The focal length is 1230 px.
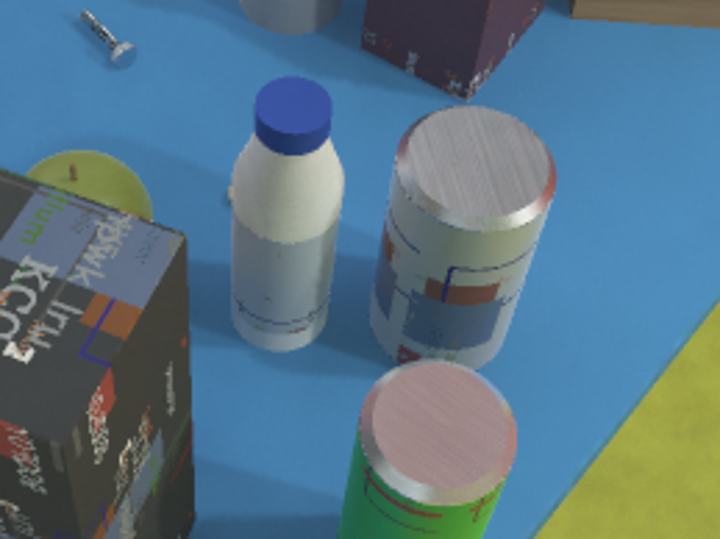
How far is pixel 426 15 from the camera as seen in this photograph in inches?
25.37

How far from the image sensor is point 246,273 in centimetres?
53.5

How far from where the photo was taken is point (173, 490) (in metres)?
0.46

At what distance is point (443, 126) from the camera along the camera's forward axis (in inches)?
19.78

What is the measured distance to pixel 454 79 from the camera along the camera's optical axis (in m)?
0.67

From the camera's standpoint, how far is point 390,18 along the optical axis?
66.1 cm

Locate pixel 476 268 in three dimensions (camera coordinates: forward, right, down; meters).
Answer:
(0.499, 0.047, -0.001)

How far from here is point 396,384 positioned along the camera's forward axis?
41.9cm

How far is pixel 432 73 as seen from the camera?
0.67 m

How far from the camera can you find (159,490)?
0.44 metres
